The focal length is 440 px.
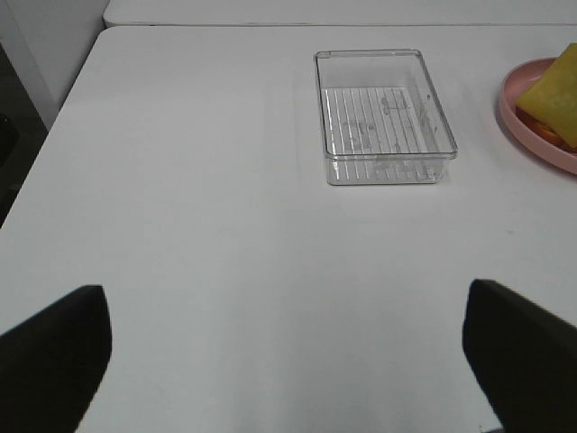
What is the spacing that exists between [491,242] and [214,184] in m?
0.287

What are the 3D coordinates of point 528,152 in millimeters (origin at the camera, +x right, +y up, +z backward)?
(277, 50, -514)

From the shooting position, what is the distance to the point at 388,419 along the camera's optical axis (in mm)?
330

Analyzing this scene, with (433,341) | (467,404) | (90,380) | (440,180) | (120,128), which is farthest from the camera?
(120,128)

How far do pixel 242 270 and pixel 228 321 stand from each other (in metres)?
0.051

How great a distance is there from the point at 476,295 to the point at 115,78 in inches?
23.43

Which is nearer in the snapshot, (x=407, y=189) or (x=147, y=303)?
(x=147, y=303)

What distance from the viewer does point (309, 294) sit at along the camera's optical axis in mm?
396

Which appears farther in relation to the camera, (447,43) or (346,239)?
(447,43)

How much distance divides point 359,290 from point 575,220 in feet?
0.783

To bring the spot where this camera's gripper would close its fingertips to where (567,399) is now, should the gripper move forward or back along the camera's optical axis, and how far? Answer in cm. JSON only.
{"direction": "back", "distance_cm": 3.9}

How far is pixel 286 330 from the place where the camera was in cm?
37.4

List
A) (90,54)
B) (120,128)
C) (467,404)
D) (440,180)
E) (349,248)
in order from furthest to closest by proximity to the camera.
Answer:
(90,54)
(120,128)
(440,180)
(349,248)
(467,404)

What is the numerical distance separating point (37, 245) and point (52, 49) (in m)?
0.270

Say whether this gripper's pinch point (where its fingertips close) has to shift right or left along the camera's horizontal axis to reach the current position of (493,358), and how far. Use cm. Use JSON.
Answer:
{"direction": "right", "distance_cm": 4.9}

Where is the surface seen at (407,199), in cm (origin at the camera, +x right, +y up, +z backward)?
(12.7, -0.3, -46.8)

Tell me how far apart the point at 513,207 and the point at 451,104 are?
0.171m

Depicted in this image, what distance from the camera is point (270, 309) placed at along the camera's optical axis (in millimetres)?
387

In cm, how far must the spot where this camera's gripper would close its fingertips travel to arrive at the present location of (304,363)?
25.7

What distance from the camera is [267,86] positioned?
596mm

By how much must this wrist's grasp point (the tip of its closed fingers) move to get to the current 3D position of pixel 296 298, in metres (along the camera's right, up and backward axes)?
(0.009, -0.058, -0.273)

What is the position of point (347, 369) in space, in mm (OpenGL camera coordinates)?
(48, -137, -354)

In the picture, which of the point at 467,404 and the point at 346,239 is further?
the point at 346,239

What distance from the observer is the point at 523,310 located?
0.098 m

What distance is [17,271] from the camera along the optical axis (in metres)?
0.413

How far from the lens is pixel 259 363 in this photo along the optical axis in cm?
35.7

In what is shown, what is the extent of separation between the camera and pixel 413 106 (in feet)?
1.864
